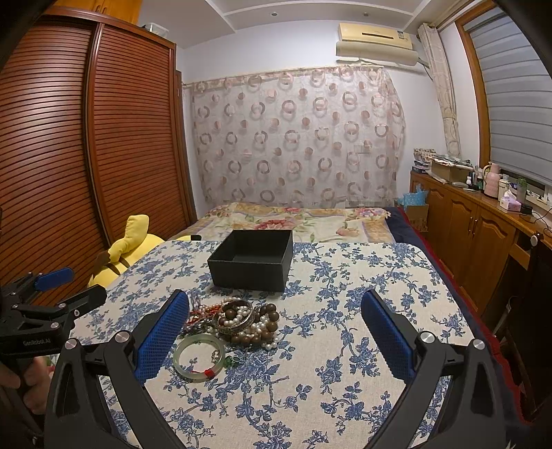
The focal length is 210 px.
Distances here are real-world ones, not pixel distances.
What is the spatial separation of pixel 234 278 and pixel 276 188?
78.87 inches

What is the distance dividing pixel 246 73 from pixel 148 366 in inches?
99.38

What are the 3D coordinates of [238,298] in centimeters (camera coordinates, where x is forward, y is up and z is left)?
(32.9, -10.6, 5.9)

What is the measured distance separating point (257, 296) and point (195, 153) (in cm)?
236.8

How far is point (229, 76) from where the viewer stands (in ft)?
6.042

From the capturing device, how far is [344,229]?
122.4 centimetres

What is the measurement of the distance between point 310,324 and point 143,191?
116.0 centimetres

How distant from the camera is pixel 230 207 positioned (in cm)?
158.9

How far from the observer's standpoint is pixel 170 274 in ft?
1.349

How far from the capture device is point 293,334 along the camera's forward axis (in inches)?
10.16

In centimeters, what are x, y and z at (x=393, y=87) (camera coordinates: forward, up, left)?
(156.5, 151.8, -123.7)

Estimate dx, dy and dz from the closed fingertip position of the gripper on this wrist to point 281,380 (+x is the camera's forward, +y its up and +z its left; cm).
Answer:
(6.7, -12.8, -0.6)

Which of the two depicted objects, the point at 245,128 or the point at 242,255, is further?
the point at 245,128

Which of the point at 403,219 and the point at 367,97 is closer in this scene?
the point at 403,219

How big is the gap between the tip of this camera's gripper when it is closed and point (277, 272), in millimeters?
197

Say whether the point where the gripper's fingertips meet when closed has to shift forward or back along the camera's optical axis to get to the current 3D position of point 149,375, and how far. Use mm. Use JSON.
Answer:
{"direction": "back", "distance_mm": 68}

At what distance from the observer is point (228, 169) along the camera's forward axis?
2.273 meters

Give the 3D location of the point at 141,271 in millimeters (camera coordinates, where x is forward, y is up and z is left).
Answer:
(424, -91, 315)

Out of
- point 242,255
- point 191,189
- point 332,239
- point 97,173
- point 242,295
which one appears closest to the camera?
point 242,295

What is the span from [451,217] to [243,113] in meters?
2.186

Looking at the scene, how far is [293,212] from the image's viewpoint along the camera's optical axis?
153.4cm

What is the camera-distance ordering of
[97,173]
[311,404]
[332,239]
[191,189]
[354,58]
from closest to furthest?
[311,404], [97,173], [332,239], [354,58], [191,189]

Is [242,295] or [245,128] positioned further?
[245,128]

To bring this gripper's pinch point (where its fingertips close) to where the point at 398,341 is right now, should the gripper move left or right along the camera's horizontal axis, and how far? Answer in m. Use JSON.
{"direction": "right", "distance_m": 0.048}

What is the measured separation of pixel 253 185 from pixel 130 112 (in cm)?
158.4

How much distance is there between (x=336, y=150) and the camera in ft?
6.569

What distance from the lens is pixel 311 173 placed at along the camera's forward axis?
2143mm
